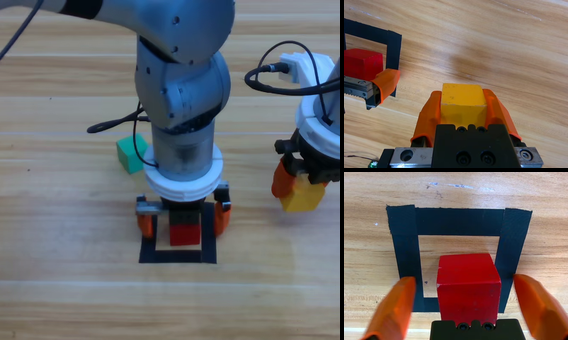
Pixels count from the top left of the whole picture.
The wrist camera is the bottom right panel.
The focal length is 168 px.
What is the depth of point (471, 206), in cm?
11.5
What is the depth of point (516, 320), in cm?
7.9
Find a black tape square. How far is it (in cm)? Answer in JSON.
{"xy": [458, 221], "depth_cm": 12.1}
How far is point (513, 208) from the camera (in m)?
0.116
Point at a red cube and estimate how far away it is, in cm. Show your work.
Position in the image: (468, 285)
Edges: (437, 290), (500, 288)
Span in pixels = sqrt((500 - 437)^2 + (290 - 288)^2) = 63 px
Real span ≈ 3.9 cm
Distance = focal length * real span / span in pixels = 168 * 3.9 / 63 = 10.4 cm
